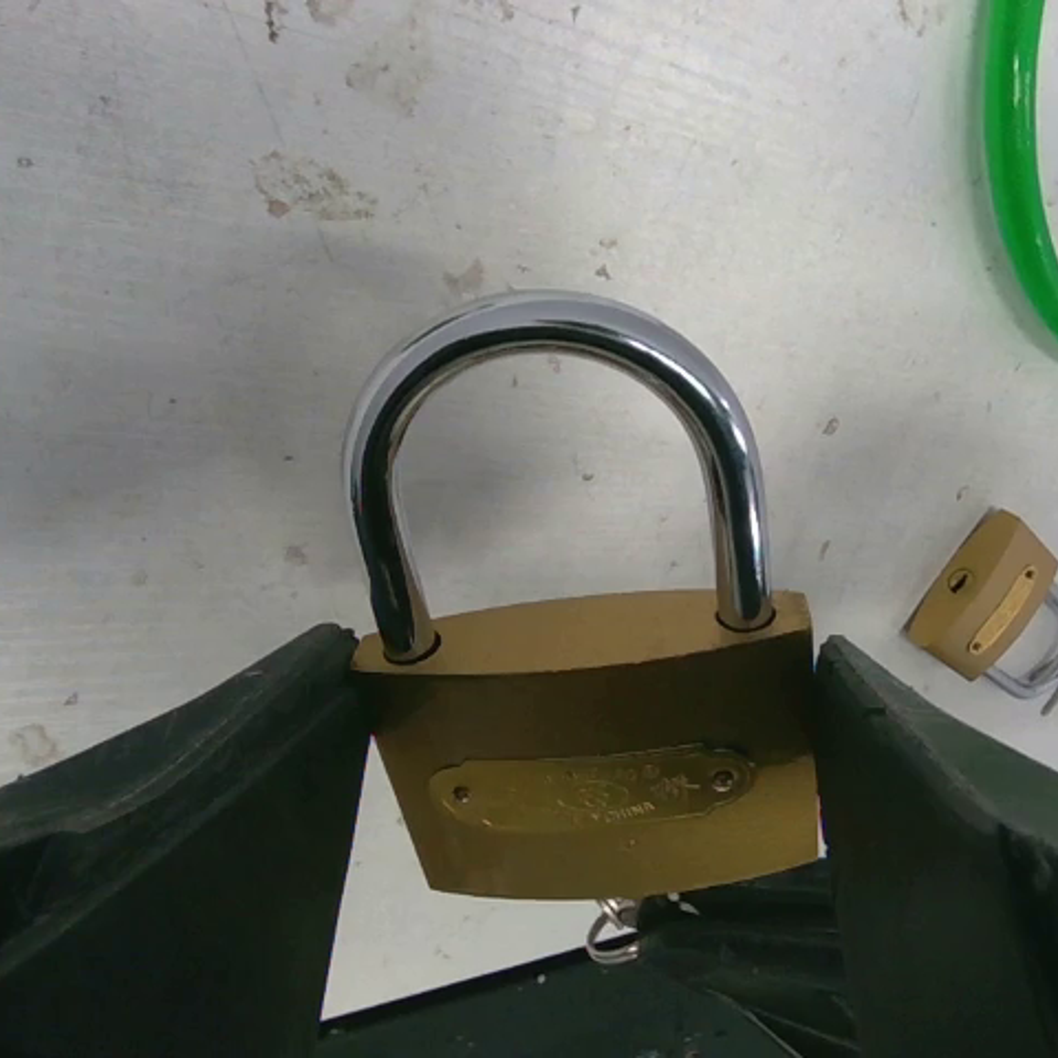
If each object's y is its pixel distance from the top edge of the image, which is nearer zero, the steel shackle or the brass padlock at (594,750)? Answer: the steel shackle
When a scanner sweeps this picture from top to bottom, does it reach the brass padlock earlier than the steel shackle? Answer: no
